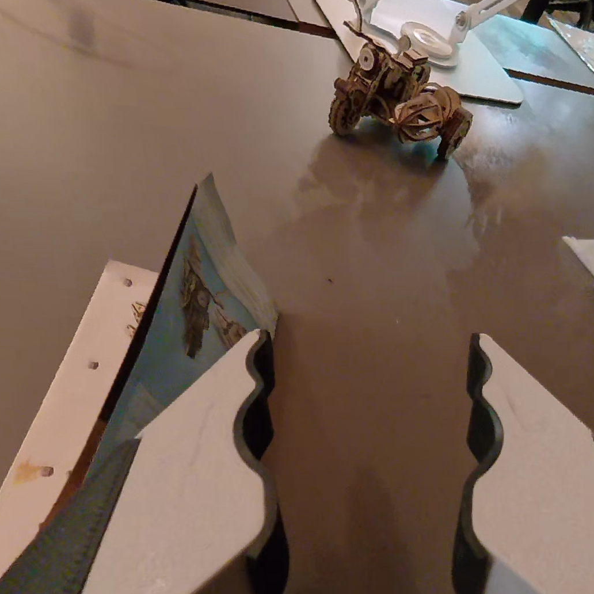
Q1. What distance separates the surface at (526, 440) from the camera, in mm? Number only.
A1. 81

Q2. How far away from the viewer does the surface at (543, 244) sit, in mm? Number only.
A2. 388

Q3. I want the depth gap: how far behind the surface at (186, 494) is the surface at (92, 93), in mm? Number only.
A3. 281

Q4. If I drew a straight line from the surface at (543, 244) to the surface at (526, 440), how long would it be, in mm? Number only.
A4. 359

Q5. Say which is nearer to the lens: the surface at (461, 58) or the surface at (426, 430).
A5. surface at (426, 430)

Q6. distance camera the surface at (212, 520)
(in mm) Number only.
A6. 73

